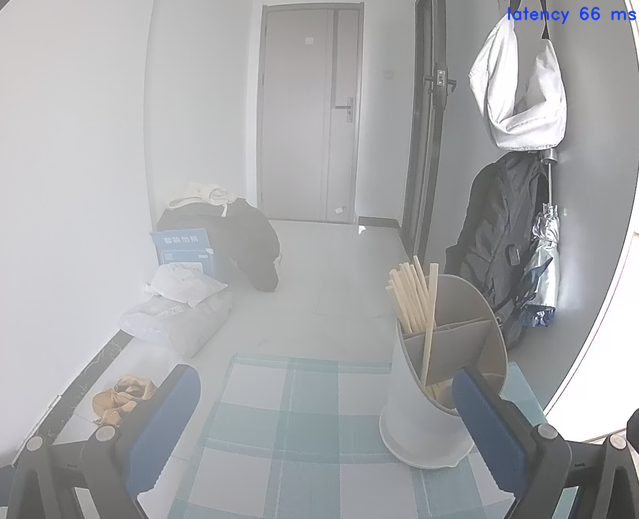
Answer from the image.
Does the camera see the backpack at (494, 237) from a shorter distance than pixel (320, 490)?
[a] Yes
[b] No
[b] No
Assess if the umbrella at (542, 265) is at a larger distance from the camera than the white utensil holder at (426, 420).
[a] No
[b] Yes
[b] Yes
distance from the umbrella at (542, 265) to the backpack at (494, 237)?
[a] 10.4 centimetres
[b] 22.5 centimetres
[a] 10.4 centimetres
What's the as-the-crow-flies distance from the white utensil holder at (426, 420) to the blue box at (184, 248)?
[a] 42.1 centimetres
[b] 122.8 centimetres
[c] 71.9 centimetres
[b] 122.8 centimetres
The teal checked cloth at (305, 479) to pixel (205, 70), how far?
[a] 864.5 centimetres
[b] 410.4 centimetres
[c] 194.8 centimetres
[c] 194.8 centimetres
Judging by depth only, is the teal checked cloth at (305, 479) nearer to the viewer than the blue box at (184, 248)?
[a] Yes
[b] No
[a] Yes
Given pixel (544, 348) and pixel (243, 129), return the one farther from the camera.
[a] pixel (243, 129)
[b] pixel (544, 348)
[a] pixel (243, 129)
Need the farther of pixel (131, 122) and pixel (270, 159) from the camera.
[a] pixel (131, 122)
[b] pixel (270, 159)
[b] pixel (270, 159)
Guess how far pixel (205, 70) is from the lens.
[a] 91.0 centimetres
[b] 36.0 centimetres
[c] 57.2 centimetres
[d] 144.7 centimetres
[d] 144.7 centimetres
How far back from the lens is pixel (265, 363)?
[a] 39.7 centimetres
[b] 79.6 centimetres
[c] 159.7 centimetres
[a] 39.7 centimetres
